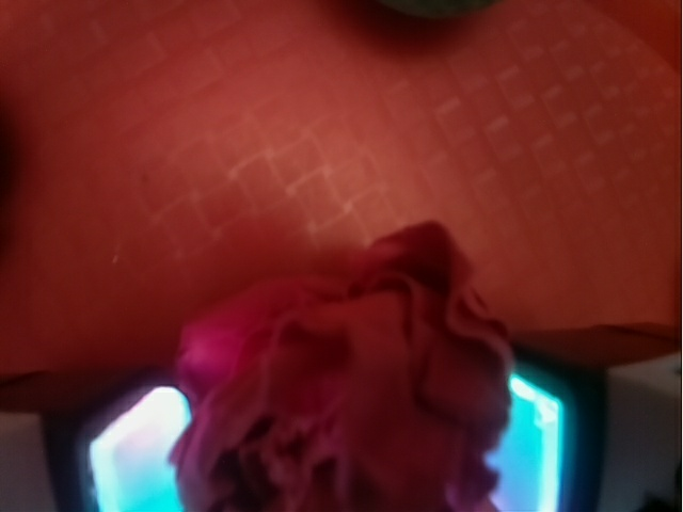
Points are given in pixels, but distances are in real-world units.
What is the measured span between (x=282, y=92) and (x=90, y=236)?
0.151ft

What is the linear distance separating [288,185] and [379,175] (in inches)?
0.73

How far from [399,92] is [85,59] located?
62 millimetres

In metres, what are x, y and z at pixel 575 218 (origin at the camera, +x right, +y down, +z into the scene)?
(0.058, -0.010, 0.077)

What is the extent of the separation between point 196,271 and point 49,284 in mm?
28

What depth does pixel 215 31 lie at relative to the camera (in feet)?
0.215

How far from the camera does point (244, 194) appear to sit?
0.068m

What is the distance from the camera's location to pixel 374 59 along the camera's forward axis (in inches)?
2.75

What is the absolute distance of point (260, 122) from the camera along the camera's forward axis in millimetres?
68

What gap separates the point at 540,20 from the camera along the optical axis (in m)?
0.073

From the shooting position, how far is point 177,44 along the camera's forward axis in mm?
65

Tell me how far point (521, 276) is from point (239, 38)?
77 mm

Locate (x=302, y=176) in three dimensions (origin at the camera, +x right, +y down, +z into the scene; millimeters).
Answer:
(-4, -17, 70)

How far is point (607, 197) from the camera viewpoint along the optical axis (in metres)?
0.078

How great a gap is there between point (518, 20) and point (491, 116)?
24 millimetres

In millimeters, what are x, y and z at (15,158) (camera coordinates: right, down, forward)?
(-59, -20, 62)

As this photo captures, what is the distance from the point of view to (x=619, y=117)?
78 mm

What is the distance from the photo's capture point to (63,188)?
0.208ft
